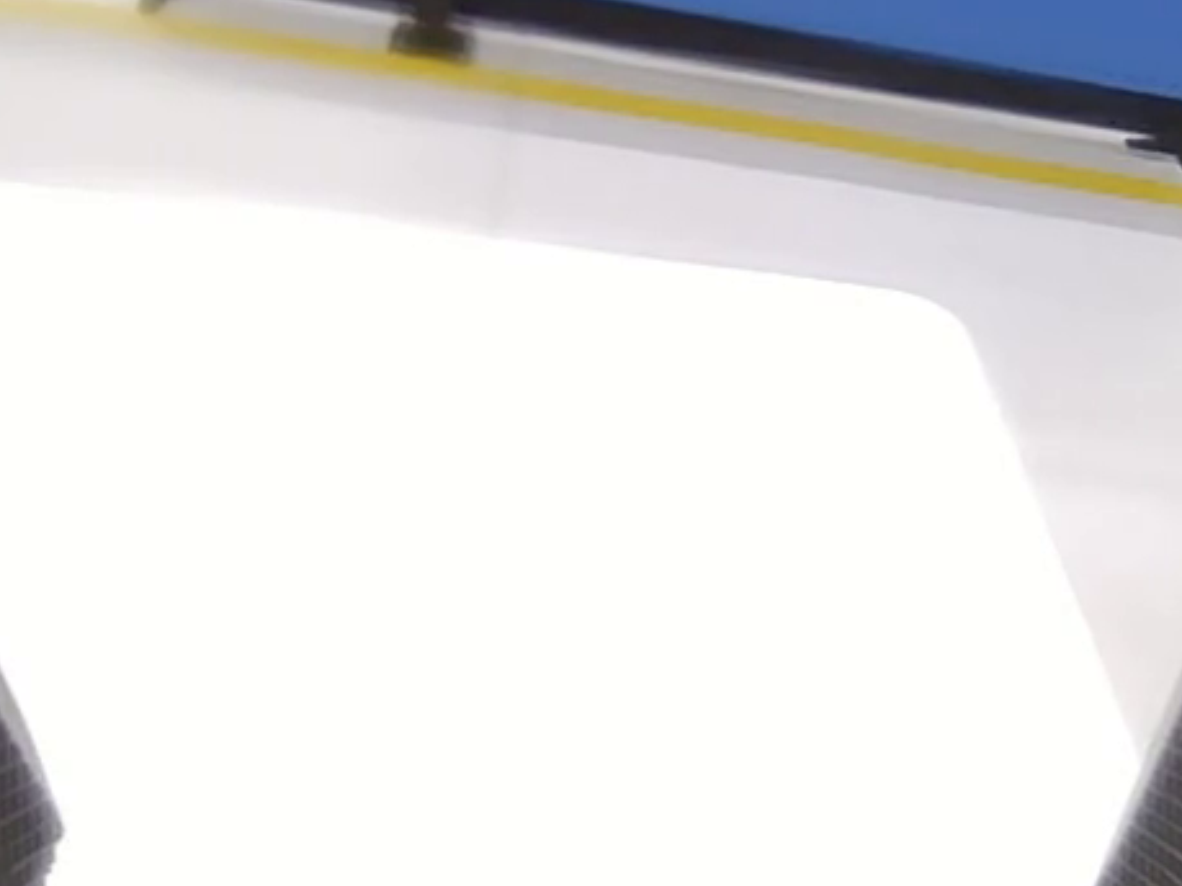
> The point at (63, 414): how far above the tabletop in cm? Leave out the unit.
0.0
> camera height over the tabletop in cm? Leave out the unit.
28.0
